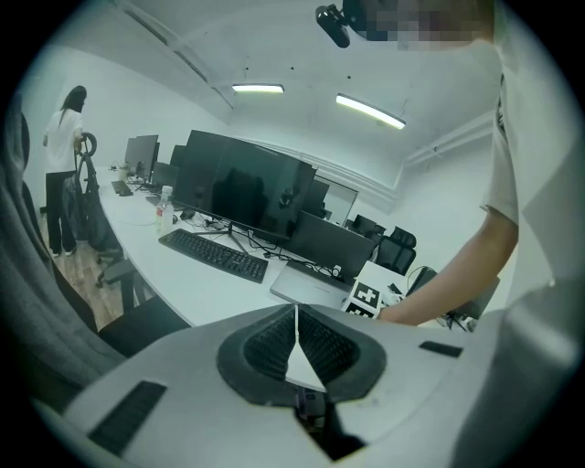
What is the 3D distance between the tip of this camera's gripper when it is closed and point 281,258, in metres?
0.598

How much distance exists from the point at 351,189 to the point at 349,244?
3.268m

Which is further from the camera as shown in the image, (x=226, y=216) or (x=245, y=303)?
(x=226, y=216)

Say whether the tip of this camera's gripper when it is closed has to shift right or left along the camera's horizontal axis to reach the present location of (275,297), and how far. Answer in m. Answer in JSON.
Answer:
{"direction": "left", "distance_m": 0.067}

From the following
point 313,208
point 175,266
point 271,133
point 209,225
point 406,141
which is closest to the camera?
point 175,266

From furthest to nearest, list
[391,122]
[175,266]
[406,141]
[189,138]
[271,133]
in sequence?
[271,133] → [406,141] → [391,122] → [189,138] → [175,266]

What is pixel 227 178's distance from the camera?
0.555m

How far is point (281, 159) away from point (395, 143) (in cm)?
366.0

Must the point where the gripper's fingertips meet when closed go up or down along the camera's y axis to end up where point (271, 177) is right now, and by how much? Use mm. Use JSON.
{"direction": "up", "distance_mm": 296}

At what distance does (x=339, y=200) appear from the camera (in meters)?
3.585

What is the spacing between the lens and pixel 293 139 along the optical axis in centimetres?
315.8

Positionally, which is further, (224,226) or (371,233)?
(371,233)

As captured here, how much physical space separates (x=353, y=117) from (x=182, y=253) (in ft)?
12.813

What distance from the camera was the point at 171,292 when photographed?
0.912 feet

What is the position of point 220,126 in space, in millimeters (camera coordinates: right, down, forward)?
(-2292, -3395, 3396)

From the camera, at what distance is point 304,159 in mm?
3129

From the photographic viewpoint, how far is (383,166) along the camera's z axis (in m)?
2.736

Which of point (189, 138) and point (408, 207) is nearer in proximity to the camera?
point (189, 138)

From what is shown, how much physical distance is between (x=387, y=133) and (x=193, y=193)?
3.981m

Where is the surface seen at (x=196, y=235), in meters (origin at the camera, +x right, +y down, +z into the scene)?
(-0.440, 0.008, 0.547)

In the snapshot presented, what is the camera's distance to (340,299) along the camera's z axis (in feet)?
1.647

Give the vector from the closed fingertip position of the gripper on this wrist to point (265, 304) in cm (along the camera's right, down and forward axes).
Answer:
(-9.2, 16.4, 27.6)

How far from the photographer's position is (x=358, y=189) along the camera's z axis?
10.847ft

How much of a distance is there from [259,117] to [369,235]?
433.9 centimetres

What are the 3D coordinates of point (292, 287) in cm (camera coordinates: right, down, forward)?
(-0.4, 19.5, 47.5)

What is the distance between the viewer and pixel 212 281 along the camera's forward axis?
15.16 inches

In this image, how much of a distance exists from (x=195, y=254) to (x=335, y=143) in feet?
11.952
